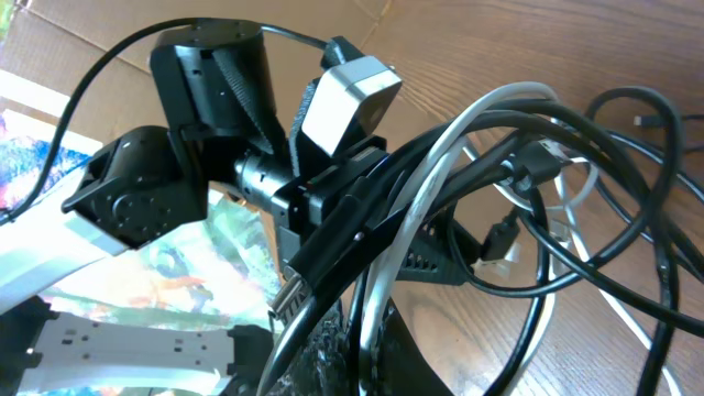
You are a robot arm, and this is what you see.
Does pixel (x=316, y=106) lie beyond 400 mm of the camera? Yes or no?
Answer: No.
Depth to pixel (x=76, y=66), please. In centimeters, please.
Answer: Around 72.5 cm.
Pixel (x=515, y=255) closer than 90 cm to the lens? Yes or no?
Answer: Yes.
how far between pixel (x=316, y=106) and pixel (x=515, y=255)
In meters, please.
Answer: approx 0.302 m
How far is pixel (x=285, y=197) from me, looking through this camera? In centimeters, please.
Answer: It's 19.7 cm away.
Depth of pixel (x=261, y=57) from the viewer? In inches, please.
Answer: Close to 8.7 in.
